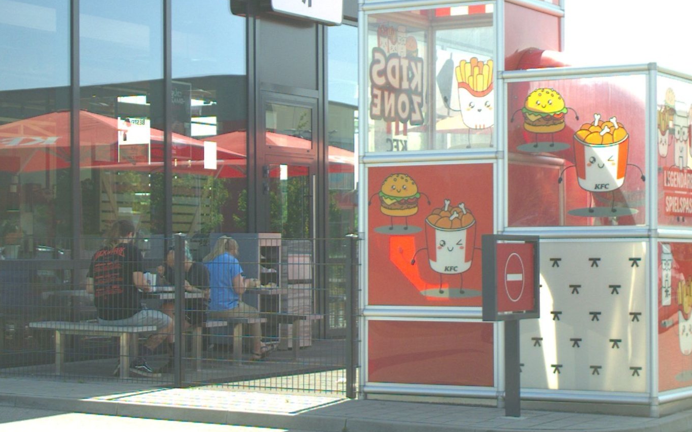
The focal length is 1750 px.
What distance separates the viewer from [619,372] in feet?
42.1

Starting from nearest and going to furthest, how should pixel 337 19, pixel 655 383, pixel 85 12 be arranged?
pixel 655 383 → pixel 85 12 → pixel 337 19

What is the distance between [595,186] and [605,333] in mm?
1077

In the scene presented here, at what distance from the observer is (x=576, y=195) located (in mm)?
14184

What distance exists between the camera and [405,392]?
1368 centimetres

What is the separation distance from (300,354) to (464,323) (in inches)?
230

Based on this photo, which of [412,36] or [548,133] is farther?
[412,36]

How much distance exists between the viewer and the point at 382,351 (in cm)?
1381

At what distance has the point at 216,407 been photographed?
13.1m

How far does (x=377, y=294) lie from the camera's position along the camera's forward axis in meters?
13.8

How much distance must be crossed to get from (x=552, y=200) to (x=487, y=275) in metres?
0.94

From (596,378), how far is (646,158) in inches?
67.0

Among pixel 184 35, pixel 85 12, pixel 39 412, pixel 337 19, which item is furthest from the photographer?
pixel 337 19

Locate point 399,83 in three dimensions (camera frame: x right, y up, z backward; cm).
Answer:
(44, 107, -1426)

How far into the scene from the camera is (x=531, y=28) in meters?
13.5

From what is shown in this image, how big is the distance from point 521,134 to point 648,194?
3.76ft

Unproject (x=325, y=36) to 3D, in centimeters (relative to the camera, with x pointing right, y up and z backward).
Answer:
(-25, 218, -2146)

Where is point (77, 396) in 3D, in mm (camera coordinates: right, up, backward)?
(-2153, -1440, -13972)

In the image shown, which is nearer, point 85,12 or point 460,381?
point 460,381

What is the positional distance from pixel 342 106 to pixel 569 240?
9229 mm

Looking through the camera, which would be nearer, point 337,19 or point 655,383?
point 655,383

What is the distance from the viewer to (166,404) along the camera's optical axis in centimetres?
1325

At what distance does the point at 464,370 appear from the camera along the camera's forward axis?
13454 millimetres
